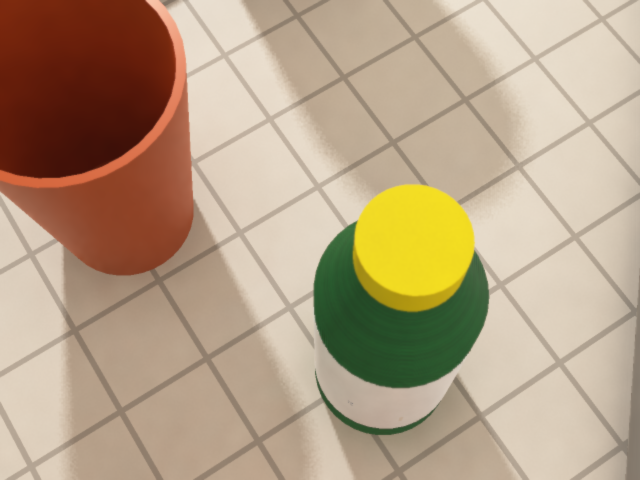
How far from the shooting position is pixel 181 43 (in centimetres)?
28.7

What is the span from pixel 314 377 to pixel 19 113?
14.6 centimetres

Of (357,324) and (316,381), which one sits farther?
(316,381)

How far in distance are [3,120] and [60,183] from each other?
6.9cm

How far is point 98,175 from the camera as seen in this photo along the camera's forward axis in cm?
27.1

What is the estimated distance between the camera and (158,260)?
371 mm

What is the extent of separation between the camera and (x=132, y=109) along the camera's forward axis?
0.360 metres

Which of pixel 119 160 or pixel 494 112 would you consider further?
pixel 494 112

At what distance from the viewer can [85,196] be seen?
281 mm

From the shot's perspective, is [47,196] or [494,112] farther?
[494,112]

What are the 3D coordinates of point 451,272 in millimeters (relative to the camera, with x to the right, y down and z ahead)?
(32, 8, 231)

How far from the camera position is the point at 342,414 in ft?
1.124

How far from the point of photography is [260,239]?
382 millimetres

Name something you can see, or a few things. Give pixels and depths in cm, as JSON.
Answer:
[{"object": "bottle", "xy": [397, 309], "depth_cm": 24.1}]

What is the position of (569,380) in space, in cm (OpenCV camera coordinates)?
(9.6, 5.4, 36.1)

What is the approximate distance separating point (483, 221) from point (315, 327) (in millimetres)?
123

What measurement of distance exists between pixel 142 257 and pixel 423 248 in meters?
0.155

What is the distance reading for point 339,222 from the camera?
38.5 cm
